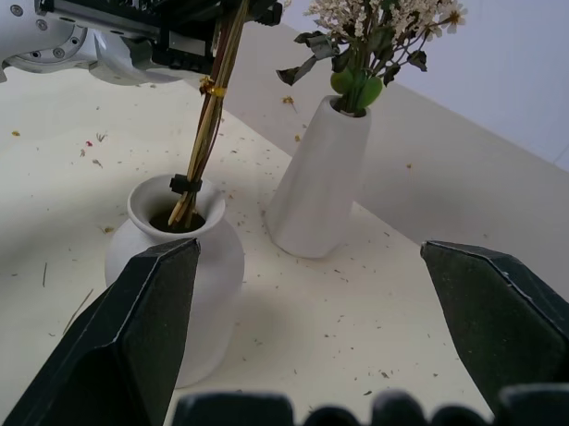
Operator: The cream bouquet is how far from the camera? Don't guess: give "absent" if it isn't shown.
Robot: Roughly 9.2 in
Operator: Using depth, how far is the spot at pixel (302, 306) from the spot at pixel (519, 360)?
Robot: Roughly 9.6 in
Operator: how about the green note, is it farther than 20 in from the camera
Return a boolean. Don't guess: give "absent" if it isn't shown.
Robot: absent
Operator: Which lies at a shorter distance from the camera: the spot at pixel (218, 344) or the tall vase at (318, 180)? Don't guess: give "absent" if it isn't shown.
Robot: The spot at pixel (218, 344)
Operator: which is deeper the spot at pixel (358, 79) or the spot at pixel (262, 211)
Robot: The spot at pixel (262, 211)
